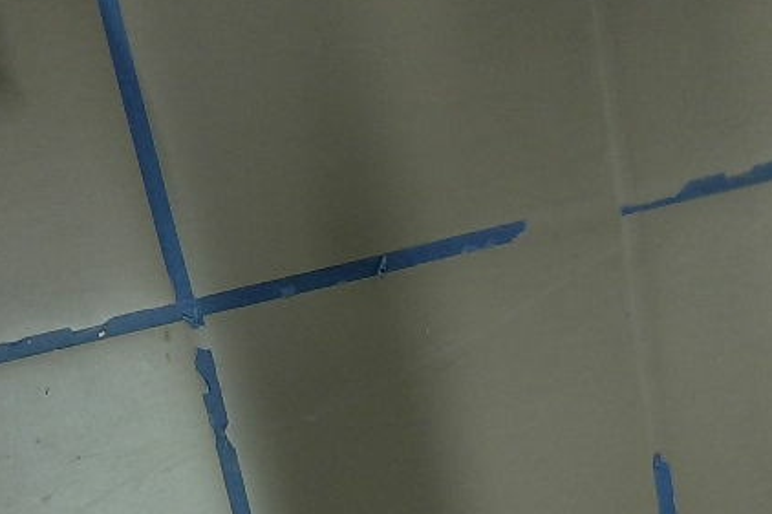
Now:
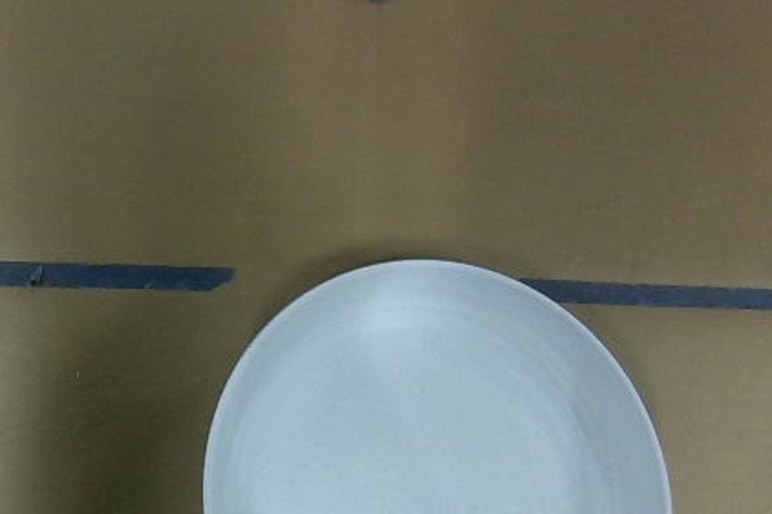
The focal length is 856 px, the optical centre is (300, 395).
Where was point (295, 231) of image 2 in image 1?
[564, 174]
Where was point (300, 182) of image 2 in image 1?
[560, 135]
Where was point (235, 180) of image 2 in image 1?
[510, 149]
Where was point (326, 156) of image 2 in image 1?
[576, 109]
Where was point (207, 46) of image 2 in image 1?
[471, 54]
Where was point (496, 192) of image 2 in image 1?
[717, 97]
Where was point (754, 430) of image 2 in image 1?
out of view
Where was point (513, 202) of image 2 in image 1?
[732, 101]
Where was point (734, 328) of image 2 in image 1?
out of view
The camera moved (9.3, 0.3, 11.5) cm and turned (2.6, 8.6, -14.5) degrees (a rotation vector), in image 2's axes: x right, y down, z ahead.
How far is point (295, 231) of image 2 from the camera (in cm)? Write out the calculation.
In image 1: (564, 174)
Lens distortion: small
With the camera's turn undone = (564, 174) rotated by (-2.6, -8.6, 14.5) degrees = (467, 276)
Shift in x = 467 − 295 = 172 px
Pixels from centre = 467 − 300 = 167 px
Depth = (focal length × move right − pixels from centre × move ahead) ÷ shift = (856 × 9.3 − 167 × 11.5) ÷ 172 = (7960.8 − 1920.5) ÷ 172 = 6040.3 ÷ 172 = 35.1 cm
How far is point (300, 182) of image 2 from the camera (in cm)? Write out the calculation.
In image 1: (560, 135)
Lens distortion: small
With the camera's turn undone = (560, 135) rotated by (-2.6, -8.6, 14.5) degrees = (473, 239)
Shift in x = 473 − 300 = 173 px
Pixels from centre = 473 − 300 = 173 px
Depth = (focal length × move right − pixels from centre × move ahead) ÷ shift = (856 × 9.3 − 173 × 11.5) ÷ 173 = (7960.8 − 1989.5) ÷ 173 = 5971.3 ÷ 173 = 34.5 cm
